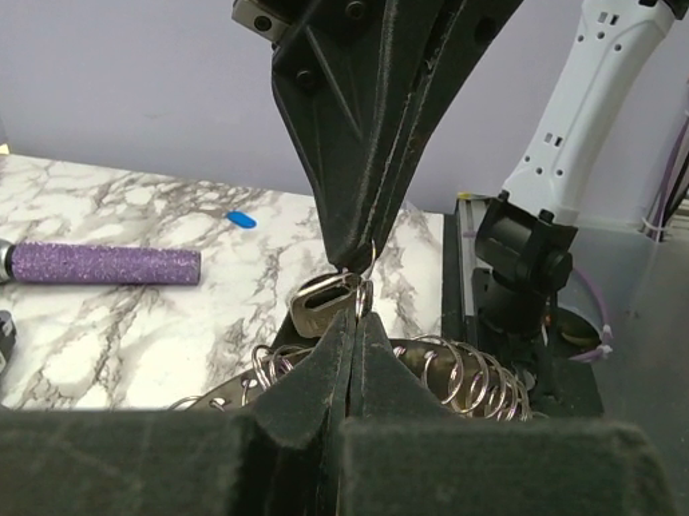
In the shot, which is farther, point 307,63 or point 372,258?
point 307,63

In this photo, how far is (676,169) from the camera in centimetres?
70.0

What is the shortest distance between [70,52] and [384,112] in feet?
2.676

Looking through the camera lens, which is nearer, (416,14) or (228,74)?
(416,14)

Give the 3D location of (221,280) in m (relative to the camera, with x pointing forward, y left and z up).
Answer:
(0.607, 0.139, -0.025)

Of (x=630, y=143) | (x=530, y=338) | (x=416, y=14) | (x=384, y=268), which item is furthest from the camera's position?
(x=630, y=143)

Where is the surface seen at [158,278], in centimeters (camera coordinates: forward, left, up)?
(58.0, 20.0, -2.3)

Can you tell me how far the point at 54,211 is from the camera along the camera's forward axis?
2.330 feet

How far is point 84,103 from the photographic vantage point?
83.6 cm

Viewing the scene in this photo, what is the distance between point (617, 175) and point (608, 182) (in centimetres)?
1.6

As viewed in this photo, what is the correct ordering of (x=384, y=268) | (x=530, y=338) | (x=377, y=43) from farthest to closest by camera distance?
1. (x=384, y=268)
2. (x=530, y=338)
3. (x=377, y=43)

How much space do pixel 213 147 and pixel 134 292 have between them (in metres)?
0.336

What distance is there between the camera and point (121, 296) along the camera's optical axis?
57.3cm

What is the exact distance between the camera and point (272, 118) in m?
0.800

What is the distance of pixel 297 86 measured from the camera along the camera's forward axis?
185 mm

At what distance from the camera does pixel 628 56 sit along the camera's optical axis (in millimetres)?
403

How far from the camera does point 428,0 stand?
0.143 metres

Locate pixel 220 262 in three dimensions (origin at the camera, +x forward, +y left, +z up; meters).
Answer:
(0.636, 0.147, -0.006)

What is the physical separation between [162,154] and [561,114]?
2.090ft

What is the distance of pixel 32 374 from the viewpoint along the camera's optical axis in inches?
18.64

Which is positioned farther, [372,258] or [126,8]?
[126,8]

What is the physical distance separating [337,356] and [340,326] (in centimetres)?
2.3

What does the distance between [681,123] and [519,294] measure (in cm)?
40.4
